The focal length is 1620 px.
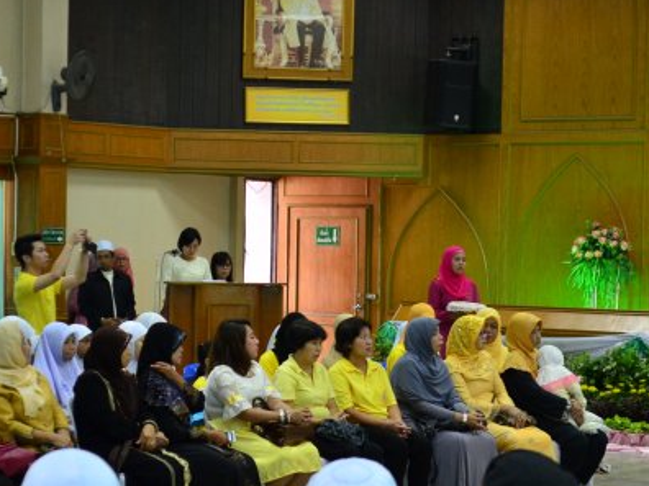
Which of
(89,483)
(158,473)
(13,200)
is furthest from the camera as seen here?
(13,200)

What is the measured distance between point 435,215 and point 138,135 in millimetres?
3190

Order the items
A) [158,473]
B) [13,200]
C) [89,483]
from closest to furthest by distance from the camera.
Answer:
[89,483]
[158,473]
[13,200]

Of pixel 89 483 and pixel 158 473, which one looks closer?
pixel 89 483

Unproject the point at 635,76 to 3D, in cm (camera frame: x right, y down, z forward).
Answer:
(297, -160, 1568)

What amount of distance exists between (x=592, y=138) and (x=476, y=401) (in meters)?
6.77

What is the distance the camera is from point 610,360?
13.7 meters

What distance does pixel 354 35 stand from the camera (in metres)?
16.1

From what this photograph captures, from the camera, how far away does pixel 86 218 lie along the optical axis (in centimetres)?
1504

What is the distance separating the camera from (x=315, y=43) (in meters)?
16.1

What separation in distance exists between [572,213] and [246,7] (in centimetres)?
377

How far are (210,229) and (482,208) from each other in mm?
2728

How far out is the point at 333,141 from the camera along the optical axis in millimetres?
16182

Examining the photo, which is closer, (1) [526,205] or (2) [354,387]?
(2) [354,387]

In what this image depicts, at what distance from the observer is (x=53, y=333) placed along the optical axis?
8.82 meters

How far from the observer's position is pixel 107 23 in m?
15.1

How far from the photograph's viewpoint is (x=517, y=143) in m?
16.2

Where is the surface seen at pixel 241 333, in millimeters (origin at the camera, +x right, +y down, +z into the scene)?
(-431, 469, 8427)

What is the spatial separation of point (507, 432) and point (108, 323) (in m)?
2.40

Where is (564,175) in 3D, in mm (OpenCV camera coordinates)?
(2344, -655, 15982)

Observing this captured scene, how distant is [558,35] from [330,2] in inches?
89.0

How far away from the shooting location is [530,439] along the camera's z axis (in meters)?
9.31

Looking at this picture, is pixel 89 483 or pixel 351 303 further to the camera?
pixel 351 303
